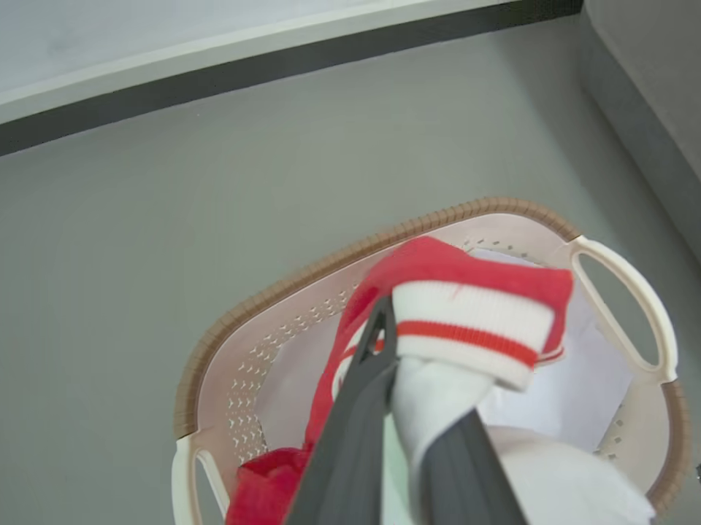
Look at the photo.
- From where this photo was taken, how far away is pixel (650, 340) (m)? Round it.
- 0.37m.
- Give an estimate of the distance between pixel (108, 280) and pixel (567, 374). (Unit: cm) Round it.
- 47cm.
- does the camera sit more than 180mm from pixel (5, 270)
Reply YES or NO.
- YES.
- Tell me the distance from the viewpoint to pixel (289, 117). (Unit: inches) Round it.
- 19in.
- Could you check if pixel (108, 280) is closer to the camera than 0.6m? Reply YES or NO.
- YES.
